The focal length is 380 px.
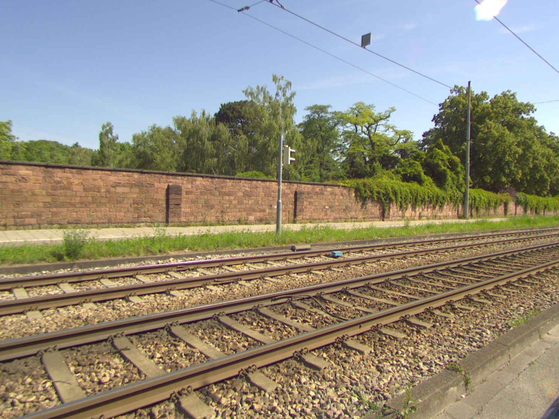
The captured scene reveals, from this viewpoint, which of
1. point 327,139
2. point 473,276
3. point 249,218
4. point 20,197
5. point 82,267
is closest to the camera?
point 82,267

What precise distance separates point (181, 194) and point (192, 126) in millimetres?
34084

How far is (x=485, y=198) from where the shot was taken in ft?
121

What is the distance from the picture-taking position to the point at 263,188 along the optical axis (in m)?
17.9

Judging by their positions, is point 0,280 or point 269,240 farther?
point 269,240

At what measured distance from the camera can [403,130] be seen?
1705 inches

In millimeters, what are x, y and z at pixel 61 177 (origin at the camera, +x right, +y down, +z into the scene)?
(-7164, -1018, 12251)

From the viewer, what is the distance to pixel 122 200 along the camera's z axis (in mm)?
13573

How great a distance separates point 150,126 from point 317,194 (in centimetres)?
4907

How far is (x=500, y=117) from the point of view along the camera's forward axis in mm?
48621

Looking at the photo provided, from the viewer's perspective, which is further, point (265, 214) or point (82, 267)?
point (265, 214)

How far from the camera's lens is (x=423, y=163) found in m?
31.5

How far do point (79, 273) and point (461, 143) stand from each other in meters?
50.1

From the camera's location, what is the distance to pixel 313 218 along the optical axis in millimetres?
20068

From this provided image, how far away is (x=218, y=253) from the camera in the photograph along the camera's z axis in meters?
9.40

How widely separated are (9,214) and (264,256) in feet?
26.8

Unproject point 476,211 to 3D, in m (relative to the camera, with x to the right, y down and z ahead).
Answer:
(18.36, 0.18, 35.64)

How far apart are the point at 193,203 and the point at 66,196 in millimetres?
4679

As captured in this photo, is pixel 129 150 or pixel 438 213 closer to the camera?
pixel 438 213

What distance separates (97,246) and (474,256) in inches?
408

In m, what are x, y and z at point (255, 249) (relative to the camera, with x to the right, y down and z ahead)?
(-0.65, 1.04, 10.13)

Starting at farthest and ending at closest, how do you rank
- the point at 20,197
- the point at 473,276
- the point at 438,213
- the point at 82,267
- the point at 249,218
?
the point at 438,213 → the point at 249,218 → the point at 20,197 → the point at 473,276 → the point at 82,267

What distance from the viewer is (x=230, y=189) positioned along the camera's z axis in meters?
16.6
